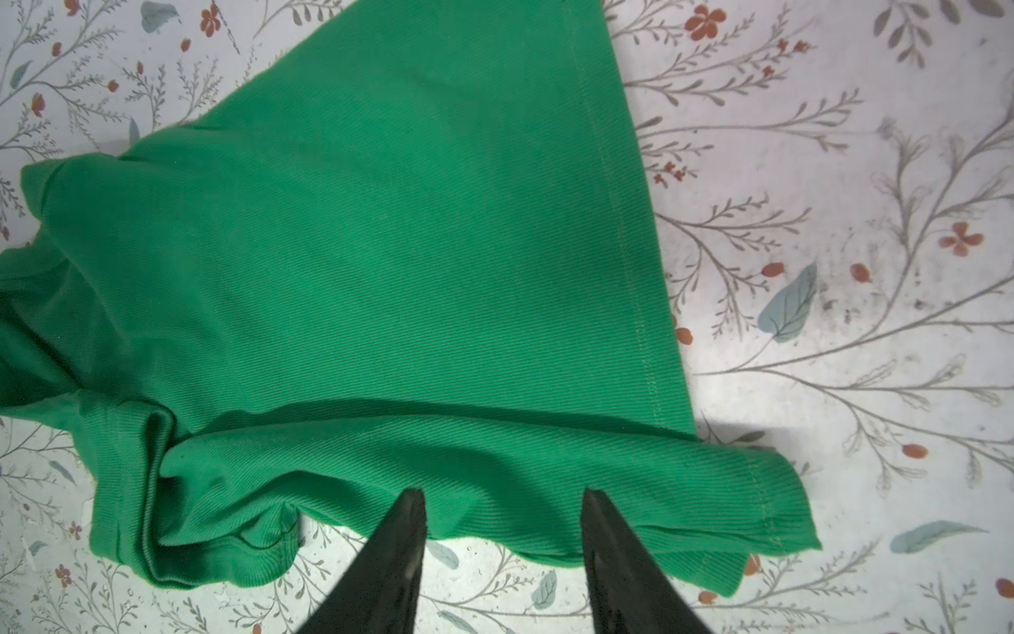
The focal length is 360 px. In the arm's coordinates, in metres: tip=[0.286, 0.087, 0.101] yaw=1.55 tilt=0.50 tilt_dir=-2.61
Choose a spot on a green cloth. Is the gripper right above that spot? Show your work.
Green cloth: pixel (336, 302)
Spot straight below the gripper: (547, 409)
Error right in the picture ≈ -0.117 m
Error up in the picture ≈ 0.050 m
Picture right, in the arm's axes = (cos(yaw), sin(yaw)) = (cos(1.55), sin(1.55)) = (0.021, 1.000)
Picture up, in the arm's axes = (-sin(yaw), cos(yaw)) = (-1.000, 0.021)
Move = error right × picture right + error up × picture up = -0.117 × (0.021, 1.000) + 0.050 × (-1.000, 0.021) = (-0.052, -0.116) m
Goal = tip + move = (0.286, 0.087) + (-0.052, -0.116) = (0.234, -0.029) m
Distance to move = √((-0.052)² + (-0.116)²) = 0.127 m
Lined up (within 0.02 m)? 0.127 ≥ 0.02, so no
